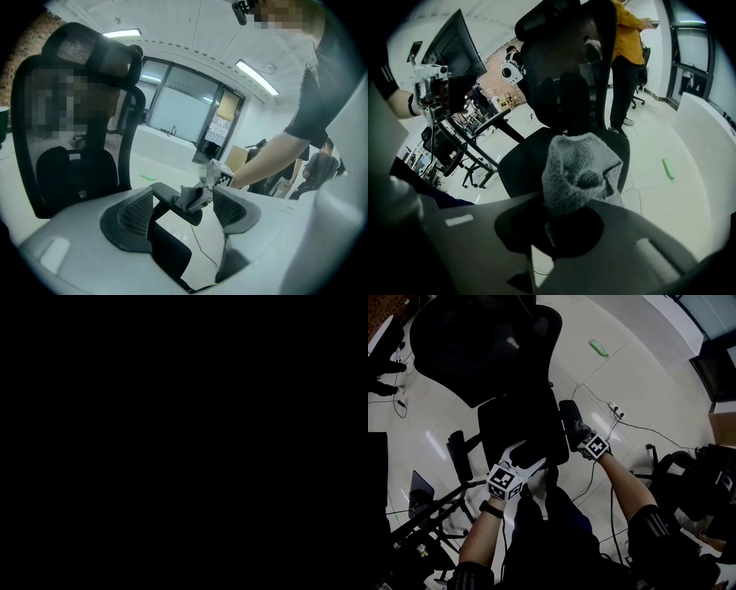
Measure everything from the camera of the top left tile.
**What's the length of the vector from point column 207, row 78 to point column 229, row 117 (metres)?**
About 1.44 m.

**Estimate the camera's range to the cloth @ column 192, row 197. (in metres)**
About 0.28 m.

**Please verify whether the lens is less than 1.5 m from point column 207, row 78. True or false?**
False.

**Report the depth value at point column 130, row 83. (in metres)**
About 0.28 m.

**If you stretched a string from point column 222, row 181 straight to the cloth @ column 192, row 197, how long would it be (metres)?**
About 0.12 m.

